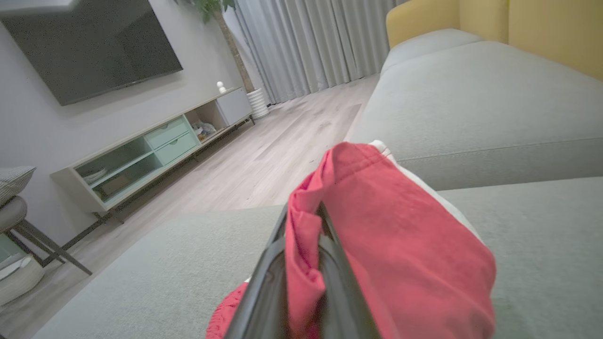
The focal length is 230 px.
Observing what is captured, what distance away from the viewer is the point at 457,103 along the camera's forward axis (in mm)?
513

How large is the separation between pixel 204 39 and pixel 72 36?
1444 mm

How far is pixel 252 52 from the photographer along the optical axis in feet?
11.781

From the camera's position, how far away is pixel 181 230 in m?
0.460

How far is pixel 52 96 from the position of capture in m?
1.589

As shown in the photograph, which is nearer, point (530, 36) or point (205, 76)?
point (530, 36)

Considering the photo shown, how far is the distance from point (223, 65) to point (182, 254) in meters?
3.267

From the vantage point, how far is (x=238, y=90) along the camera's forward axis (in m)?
2.777

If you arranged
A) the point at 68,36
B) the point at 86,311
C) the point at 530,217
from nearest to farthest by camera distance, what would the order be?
the point at 530,217 < the point at 86,311 < the point at 68,36

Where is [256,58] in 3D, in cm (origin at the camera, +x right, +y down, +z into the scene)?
(-72.0, -205.1, 363.3)

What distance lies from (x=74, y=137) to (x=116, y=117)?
0.372 m

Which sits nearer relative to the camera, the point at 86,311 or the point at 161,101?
the point at 86,311

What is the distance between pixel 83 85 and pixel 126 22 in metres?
0.755

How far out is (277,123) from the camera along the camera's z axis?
2.682m

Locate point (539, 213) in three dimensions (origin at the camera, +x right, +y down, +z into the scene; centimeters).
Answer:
(22.9, 2.4, 21.4)

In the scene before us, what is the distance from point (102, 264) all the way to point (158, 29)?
2.237 metres

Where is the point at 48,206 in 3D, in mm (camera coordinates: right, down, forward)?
(-1763, 128, 1539)

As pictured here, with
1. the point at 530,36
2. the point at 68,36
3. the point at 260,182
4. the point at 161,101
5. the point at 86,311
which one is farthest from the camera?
the point at 161,101

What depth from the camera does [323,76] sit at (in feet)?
11.306

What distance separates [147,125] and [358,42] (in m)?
2.738

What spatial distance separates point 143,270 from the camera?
0.371 meters

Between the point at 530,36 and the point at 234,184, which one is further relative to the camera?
the point at 234,184

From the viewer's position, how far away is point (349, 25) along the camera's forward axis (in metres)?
2.980
